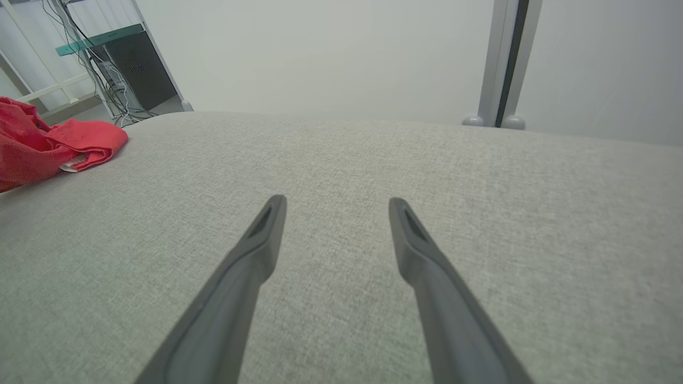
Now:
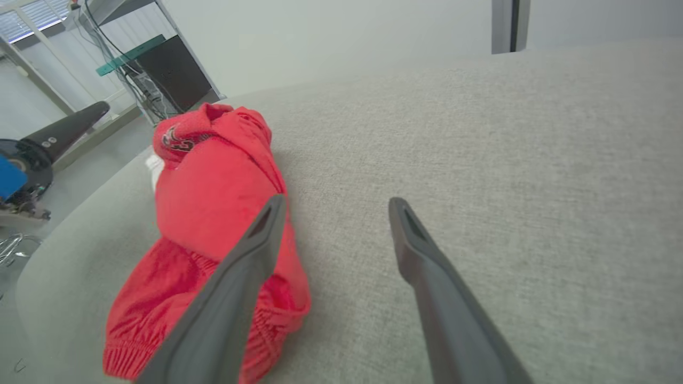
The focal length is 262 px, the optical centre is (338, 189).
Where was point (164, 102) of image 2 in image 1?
[127, 95]
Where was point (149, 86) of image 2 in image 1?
[114, 76]
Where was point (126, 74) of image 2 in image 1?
[90, 59]
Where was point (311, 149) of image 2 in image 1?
[222, 243]
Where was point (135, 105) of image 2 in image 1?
[96, 93]
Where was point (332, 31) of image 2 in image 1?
[312, 60]
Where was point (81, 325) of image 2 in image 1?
out of view
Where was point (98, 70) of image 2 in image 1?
[58, 49]
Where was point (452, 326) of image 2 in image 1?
on the gripper
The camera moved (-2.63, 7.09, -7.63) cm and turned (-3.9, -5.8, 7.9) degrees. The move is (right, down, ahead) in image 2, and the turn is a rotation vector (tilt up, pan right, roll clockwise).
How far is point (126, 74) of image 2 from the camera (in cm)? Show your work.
Same point in image 1: (90, 59)
Lens distortion: too large to triangulate
Depth ≈ 154.5 cm
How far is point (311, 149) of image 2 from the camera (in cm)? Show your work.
Same point in image 1: (222, 243)
Lens distortion: small
Without the rotation = (222, 243) rotated by (3.9, 5.8, -7.9) degrees = (260, 236)
Shift in y = 236 - 149 = 87 px
Pixels from centre = 236 - 189 = 47 px
Depth = (focal length · move down - pixels from centre · move ahead) / shift = (262 · 7.09 - 47 · (-7.63)) / 87 = (1857.58 - (-358.61)) / 87 = 2216.19 / 87 = 25.5 cm
